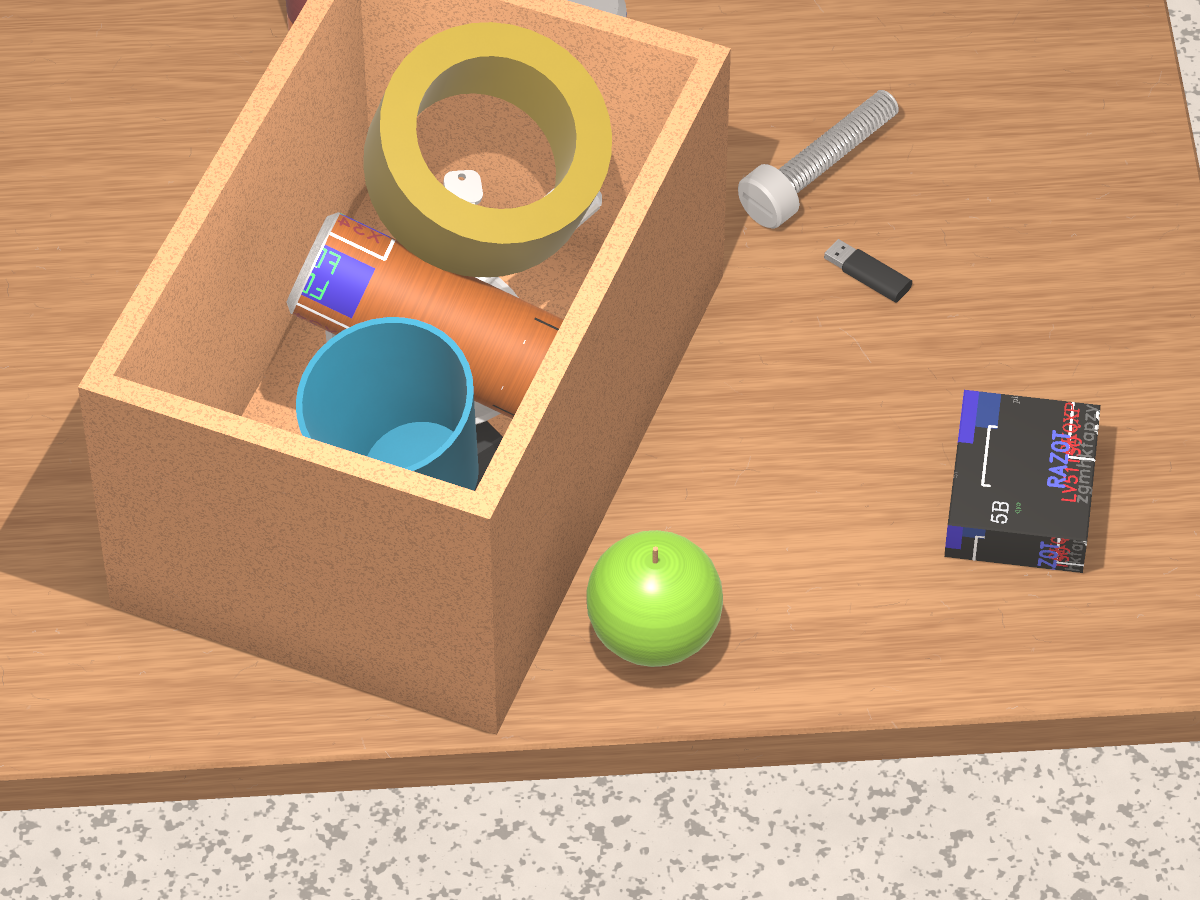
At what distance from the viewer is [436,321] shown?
2.112 metres

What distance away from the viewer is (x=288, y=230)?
2207 mm

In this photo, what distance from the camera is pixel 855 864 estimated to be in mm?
2987

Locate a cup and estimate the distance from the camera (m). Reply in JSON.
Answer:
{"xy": [394, 398], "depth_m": 2.119}

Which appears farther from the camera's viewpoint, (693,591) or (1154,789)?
(1154,789)

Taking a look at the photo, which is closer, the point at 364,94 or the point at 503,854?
the point at 364,94

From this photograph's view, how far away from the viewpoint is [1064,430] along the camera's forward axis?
218.8cm

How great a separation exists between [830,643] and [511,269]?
23.4cm

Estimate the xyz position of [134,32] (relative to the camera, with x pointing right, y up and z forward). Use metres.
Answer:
(-0.246, 0.221, 2.384)

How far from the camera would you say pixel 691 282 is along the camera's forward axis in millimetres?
2218

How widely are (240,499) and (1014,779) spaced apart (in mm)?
1098

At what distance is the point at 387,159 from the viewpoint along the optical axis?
208.3cm

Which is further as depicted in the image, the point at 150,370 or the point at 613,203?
the point at 613,203

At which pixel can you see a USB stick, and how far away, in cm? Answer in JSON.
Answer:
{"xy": [868, 270], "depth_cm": 227.5}

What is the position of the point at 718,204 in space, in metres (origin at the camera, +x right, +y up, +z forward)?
(0.058, 0.121, 2.224)

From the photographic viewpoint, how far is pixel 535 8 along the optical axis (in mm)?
2163

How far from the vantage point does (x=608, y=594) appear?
6.895ft

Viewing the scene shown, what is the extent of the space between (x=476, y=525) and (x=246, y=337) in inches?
10.03

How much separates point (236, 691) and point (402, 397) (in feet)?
0.524
